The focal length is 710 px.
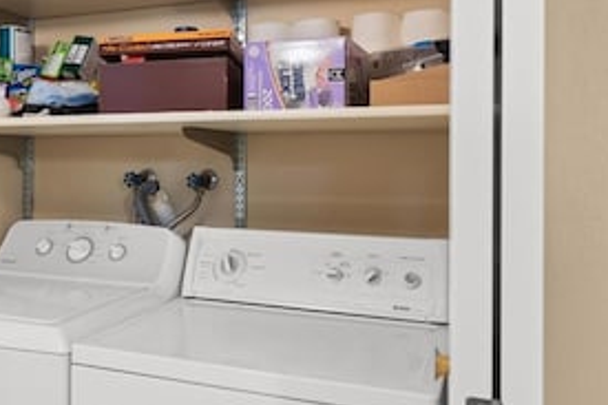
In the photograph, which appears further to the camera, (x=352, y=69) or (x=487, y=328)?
(x=352, y=69)

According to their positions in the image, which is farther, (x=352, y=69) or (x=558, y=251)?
(x=352, y=69)

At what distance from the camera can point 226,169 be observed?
2128 mm

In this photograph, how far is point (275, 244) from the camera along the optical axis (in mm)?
1849

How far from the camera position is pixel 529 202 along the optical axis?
92cm

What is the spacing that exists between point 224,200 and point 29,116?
0.63 metres

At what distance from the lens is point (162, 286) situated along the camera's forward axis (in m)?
1.88

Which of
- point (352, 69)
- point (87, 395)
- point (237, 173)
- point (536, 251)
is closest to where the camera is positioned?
point (536, 251)

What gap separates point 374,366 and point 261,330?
31 centimetres

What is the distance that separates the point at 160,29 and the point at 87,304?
36.7 inches

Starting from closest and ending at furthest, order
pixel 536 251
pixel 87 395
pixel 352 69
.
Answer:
pixel 536 251
pixel 87 395
pixel 352 69

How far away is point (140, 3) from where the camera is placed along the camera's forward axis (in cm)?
211

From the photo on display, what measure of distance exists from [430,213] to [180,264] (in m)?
0.68

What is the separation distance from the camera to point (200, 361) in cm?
132

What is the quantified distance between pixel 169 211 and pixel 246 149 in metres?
0.30

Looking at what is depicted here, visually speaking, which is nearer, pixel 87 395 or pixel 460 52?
pixel 460 52

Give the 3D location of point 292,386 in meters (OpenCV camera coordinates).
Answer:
(-0.03, 0.31, 1.25)

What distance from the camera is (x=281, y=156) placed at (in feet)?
6.83

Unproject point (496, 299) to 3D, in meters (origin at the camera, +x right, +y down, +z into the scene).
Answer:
(0.23, 0.12, 0.95)

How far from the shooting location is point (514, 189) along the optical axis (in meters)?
0.92

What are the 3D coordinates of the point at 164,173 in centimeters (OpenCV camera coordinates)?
(-44, -9, 218)

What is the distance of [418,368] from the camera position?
4.40ft

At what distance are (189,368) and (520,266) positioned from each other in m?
0.64
